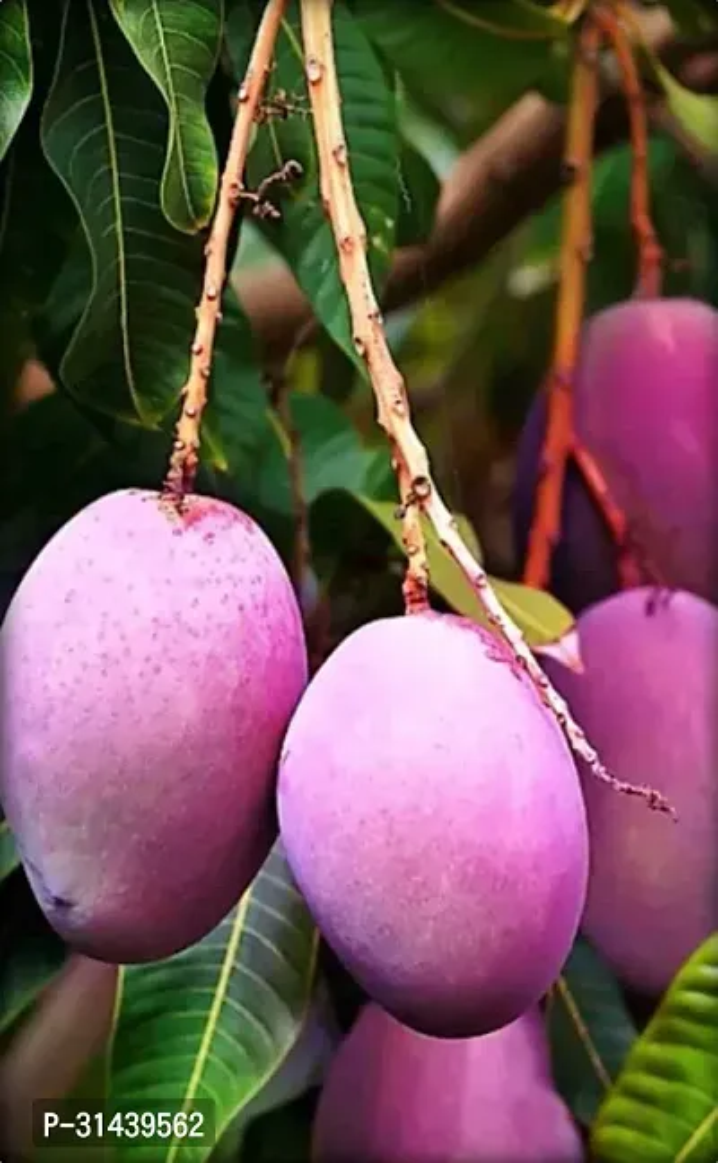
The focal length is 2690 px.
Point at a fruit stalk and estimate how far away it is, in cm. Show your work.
Pixel: (568, 306)
Endpoints: (541, 585), (589, 15)
Span in pixels = sqrt((589 - 541)^2 + (585 - 15)^2) = 572 px
Real span ≈ 20.2 cm
Distance = focal length * real span / span in pixels = 2690 * 20.2 / 572 = 95.0 cm
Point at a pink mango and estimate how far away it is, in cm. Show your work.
Pixel: (437, 822)
Endpoints: (390, 621), (480, 1031)
Span in pixels = sqrt((480 - 390)^2 + (1031 - 621)^2) = 420 px
Real span ≈ 10.3 cm
Distance = focal length * real span / span in pixels = 2690 * 10.3 / 420 = 66.0 cm
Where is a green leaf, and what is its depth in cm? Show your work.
Pixel: (464, 594)
Endpoints: (354, 498), (562, 636)
Span in pixels = sqrt((562 - 354)^2 + (636 - 498)^2) = 250 px
Real span ≈ 7.4 cm
Distance = focal length * real span / span in pixels = 2690 * 7.4 / 250 = 79.6 cm
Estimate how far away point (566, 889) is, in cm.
67.1
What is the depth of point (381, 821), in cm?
65.3
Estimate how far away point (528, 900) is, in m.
0.659
